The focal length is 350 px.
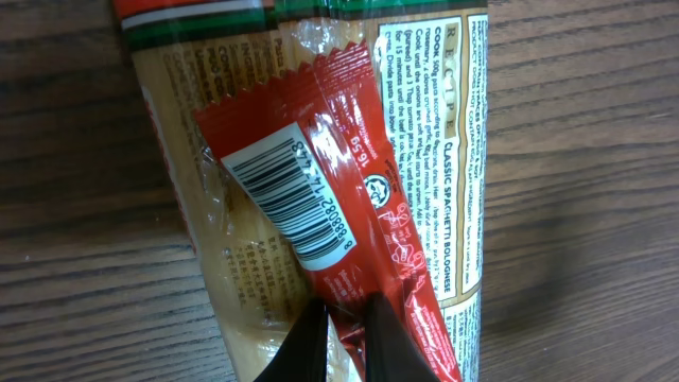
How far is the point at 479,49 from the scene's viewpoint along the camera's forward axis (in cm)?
7.6

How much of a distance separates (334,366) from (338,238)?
0.037m

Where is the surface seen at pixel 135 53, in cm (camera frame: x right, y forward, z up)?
(-4.0, 6.7, 2.7)

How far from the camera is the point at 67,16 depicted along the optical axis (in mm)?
79

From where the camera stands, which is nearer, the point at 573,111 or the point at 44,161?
the point at 44,161

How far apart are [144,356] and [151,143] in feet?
0.229

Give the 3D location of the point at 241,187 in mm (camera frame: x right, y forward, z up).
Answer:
(-21, 74, 1)

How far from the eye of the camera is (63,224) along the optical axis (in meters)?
0.092

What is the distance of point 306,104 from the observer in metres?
0.066

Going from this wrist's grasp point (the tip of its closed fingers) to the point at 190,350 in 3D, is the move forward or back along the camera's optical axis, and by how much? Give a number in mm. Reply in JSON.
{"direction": "forward", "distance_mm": 20}

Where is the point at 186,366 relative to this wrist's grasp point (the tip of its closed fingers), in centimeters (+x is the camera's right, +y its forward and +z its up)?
(-5.2, 2.2, -2.6)

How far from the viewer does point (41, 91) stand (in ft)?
0.267

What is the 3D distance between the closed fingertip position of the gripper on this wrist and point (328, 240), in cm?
3.0

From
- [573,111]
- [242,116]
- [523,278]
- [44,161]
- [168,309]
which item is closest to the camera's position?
[242,116]

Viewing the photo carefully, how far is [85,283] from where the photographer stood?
98mm

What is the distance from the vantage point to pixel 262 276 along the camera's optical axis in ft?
0.270

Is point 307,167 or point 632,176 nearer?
point 307,167

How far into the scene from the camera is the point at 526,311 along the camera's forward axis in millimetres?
166

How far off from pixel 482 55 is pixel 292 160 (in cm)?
5.0

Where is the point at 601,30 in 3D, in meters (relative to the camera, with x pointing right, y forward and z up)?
(0.097, 0.127, 0.060)

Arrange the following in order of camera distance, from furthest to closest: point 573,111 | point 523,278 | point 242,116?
point 523,278, point 573,111, point 242,116

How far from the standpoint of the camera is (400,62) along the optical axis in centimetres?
7.0

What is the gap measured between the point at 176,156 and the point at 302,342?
46mm

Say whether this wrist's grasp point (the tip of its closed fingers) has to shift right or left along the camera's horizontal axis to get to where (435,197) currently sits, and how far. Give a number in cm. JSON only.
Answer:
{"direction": "right", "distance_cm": 2.4}

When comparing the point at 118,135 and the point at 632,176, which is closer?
the point at 118,135

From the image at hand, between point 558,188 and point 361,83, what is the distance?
4.72 inches

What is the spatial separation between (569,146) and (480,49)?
91 mm
